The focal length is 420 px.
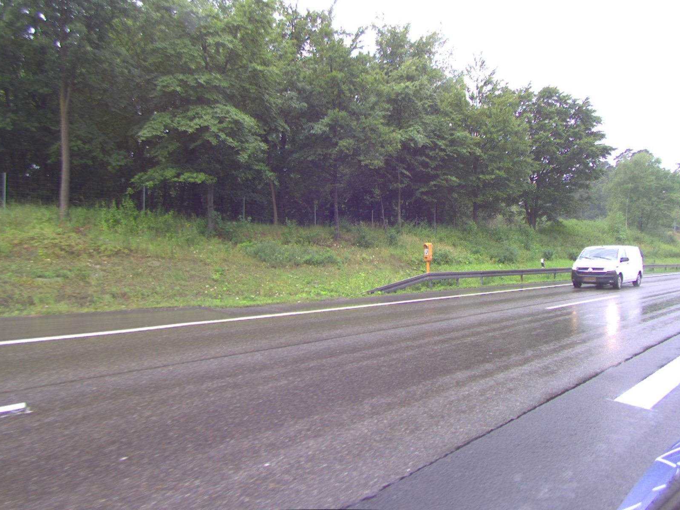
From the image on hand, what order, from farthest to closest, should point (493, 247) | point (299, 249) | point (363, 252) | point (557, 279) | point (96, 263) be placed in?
point (493, 247), point (557, 279), point (363, 252), point (299, 249), point (96, 263)

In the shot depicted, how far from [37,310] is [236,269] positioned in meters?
6.24

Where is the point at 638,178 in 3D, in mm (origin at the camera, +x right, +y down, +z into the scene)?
(41977, -10367, 60222)

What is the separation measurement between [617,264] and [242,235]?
1663 cm

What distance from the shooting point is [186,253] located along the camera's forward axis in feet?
49.0

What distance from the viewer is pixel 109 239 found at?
1407 centimetres

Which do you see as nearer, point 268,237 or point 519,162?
point 268,237

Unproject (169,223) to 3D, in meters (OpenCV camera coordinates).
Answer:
(-6.65, -1.19, 16.31)

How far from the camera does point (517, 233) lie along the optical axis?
35.1 m

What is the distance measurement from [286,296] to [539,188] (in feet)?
106

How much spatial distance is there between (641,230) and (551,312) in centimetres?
5417

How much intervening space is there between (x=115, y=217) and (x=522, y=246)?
28674 millimetres

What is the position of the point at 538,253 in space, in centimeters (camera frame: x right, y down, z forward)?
(1458, -12, 3125)

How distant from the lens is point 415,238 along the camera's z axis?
2506cm

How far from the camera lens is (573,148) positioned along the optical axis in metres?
36.6

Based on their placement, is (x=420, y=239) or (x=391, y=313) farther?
(x=420, y=239)

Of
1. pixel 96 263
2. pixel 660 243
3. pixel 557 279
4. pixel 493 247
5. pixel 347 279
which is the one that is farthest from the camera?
pixel 660 243

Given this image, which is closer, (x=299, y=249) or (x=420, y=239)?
(x=299, y=249)

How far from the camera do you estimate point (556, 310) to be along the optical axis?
438 inches

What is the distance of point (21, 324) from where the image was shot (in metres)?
8.50

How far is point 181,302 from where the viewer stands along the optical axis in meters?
12.0

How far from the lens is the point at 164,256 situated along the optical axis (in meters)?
14.1

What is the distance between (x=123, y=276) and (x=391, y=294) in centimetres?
914
